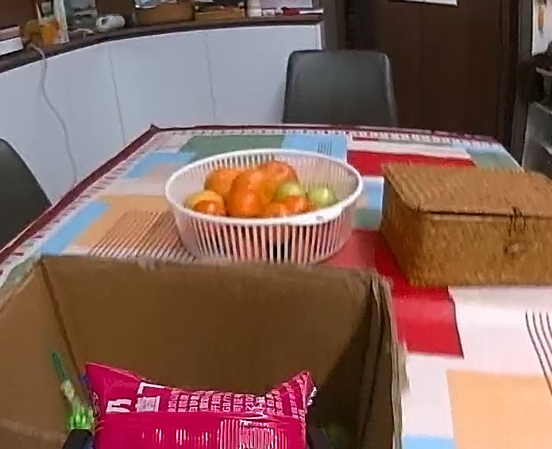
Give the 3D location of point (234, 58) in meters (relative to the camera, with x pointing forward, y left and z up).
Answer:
(1.911, 0.147, 0.677)

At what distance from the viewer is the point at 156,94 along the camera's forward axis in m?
2.010

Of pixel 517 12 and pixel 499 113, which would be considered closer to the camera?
pixel 517 12

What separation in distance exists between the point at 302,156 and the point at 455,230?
29.8 cm

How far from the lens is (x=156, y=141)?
43.54 inches

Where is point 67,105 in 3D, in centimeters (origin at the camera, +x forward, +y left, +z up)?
(163.3, 73.0, 45.6)

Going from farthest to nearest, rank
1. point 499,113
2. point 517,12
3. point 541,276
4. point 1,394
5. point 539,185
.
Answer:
point 499,113 > point 517,12 > point 539,185 > point 541,276 > point 1,394

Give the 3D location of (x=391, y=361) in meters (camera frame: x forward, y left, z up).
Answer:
(0.218, -0.055, -0.062)

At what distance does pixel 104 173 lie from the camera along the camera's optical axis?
920mm

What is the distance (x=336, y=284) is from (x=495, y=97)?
2351mm

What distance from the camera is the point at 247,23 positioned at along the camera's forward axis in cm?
184.6

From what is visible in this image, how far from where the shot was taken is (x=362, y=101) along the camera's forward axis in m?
1.641

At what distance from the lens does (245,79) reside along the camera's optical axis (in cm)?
194.4

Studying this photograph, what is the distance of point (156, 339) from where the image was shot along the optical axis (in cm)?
32.4

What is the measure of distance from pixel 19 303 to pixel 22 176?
792 millimetres

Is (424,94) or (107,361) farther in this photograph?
(424,94)

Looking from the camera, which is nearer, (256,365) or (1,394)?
(1,394)

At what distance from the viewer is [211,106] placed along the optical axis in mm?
2009

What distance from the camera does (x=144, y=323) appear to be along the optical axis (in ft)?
1.045

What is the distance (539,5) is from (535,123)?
0.556m

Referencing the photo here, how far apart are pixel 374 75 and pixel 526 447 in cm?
149.5

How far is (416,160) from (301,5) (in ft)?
4.400

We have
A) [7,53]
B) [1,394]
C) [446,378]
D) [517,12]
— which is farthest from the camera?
[517,12]
